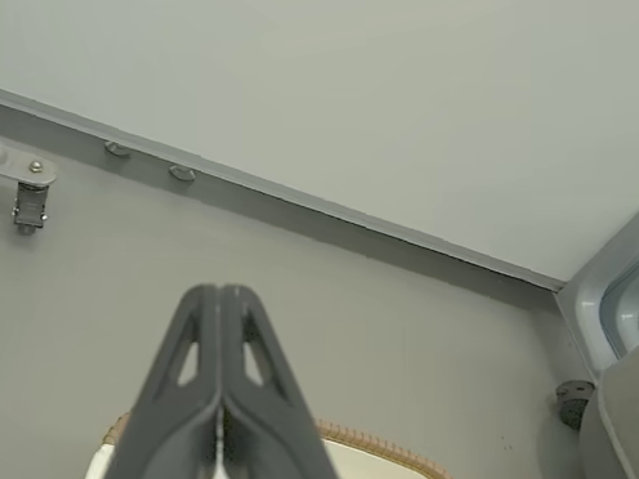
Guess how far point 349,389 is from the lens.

71.9 cm.

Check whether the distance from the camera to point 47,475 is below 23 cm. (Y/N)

N.

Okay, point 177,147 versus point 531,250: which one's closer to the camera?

Point 177,147.

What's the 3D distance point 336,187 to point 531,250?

28.7 cm.

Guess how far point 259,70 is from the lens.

71.1 cm.

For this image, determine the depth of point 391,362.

78.0 cm.

